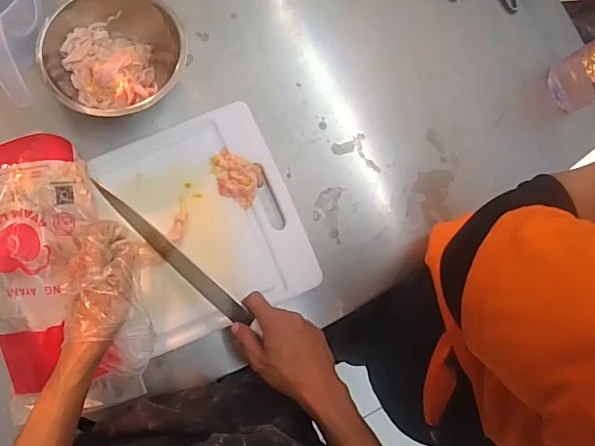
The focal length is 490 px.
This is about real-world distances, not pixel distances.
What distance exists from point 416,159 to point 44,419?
0.56 metres

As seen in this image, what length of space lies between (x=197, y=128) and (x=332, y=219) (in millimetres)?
206

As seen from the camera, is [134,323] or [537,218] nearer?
[537,218]

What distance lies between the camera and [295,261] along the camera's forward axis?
609 mm

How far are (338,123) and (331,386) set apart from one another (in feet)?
1.12

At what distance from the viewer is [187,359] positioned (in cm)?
56.4

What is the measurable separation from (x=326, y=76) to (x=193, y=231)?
0.29 metres

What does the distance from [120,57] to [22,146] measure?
0.16 metres

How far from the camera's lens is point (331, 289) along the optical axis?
24.69 inches

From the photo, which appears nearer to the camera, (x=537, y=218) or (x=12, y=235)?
(x=537, y=218)

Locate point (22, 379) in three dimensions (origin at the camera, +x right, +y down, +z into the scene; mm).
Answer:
(-315, 189, 495)

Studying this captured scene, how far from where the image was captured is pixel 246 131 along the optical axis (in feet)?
2.00

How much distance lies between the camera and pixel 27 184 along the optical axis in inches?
19.05

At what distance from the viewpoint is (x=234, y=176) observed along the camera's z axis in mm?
589

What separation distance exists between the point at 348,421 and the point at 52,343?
0.34m

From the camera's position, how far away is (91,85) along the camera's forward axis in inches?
21.29

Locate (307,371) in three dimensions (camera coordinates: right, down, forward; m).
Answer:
(0.015, 0.145, 0.477)

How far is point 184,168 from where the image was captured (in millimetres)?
582

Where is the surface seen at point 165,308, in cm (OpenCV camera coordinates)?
(-15.2, 10.0, 55.5)

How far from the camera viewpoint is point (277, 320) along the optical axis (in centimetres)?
50.5
